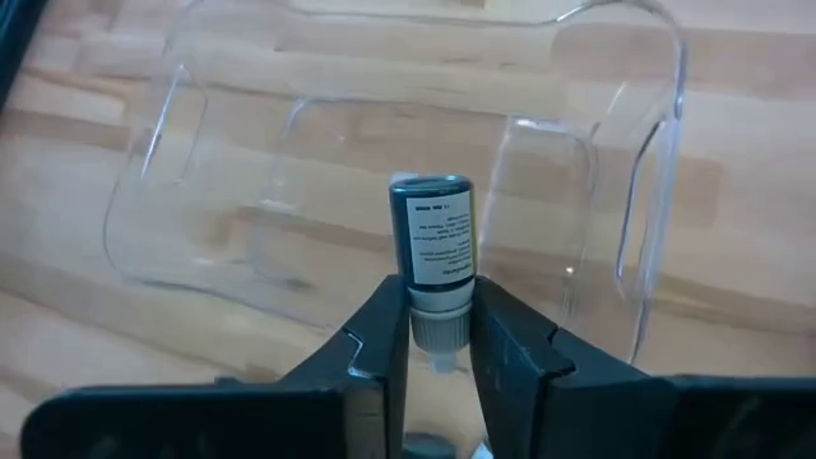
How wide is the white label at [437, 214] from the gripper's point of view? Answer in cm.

1.4 centimetres

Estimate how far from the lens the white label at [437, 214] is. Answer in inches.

3.5 inches

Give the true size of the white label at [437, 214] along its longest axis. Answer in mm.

20 millimetres

